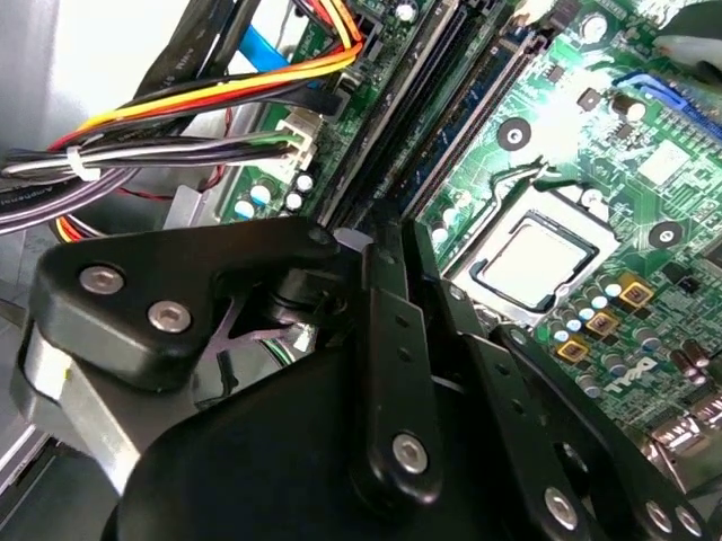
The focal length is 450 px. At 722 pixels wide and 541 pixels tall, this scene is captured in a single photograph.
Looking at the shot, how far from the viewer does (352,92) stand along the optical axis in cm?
14.4

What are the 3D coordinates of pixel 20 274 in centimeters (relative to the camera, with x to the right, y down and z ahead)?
(-12.0, 0.3, 15.7)

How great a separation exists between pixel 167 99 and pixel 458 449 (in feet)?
0.34

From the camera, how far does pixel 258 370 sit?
0.809 feet

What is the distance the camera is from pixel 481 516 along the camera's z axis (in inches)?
2.69

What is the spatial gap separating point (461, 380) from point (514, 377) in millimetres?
11

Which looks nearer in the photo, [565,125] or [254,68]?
[254,68]

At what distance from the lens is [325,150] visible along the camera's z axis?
16.3cm

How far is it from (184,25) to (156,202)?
11.8 cm

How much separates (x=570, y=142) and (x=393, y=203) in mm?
67

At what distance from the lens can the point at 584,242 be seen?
6.87 inches

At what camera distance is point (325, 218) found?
0.530ft

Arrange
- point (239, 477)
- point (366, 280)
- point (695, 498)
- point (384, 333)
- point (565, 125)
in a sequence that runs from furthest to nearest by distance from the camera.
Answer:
point (695, 498) → point (565, 125) → point (366, 280) → point (384, 333) → point (239, 477)

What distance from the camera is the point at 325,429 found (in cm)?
7.0

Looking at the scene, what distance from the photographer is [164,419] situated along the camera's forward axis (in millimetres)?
69

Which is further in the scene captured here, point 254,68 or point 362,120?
point 362,120

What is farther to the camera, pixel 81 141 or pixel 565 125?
pixel 565 125

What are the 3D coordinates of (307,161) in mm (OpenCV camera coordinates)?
(-17, -35, 149)

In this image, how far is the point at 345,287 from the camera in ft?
0.37

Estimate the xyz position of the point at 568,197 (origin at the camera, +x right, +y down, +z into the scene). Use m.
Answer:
(0.078, -0.026, 0.166)

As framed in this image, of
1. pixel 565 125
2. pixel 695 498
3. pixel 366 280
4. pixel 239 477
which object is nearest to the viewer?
pixel 239 477

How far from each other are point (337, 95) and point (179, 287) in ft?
0.27
